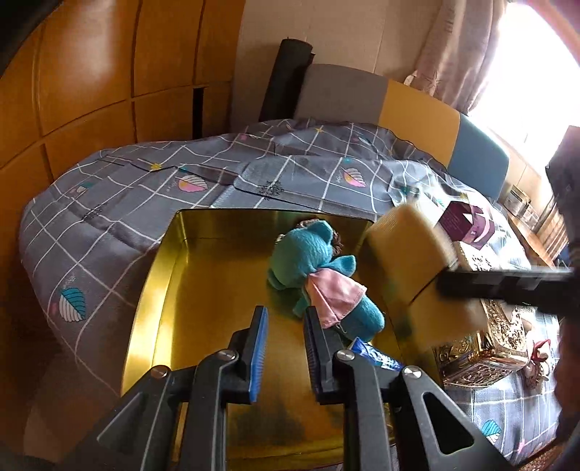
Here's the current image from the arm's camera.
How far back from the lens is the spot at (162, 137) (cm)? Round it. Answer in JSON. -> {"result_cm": 80}
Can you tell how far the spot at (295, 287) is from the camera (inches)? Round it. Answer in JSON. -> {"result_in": 10}
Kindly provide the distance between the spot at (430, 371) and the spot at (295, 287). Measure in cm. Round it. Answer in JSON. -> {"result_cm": 18}
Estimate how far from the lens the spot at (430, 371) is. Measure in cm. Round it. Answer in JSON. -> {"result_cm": 16}
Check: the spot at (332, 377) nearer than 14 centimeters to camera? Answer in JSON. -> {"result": true}
